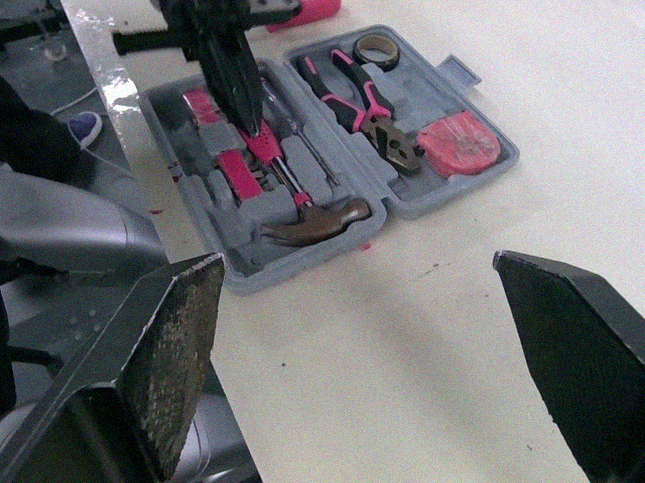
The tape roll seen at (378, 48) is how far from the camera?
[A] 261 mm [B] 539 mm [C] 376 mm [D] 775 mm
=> [C] 376 mm
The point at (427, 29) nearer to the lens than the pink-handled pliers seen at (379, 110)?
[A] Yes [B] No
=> [B] No
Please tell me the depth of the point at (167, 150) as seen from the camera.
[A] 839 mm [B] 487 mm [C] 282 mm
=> [C] 282 mm
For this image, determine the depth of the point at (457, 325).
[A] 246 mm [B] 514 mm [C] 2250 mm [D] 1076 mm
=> [A] 246 mm
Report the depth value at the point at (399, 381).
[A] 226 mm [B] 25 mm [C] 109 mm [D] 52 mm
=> [A] 226 mm
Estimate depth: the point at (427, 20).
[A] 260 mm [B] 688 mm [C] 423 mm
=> [C] 423 mm
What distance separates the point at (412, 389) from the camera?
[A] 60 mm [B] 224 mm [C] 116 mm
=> [B] 224 mm
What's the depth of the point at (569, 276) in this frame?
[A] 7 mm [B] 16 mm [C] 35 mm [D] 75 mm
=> [D] 75 mm
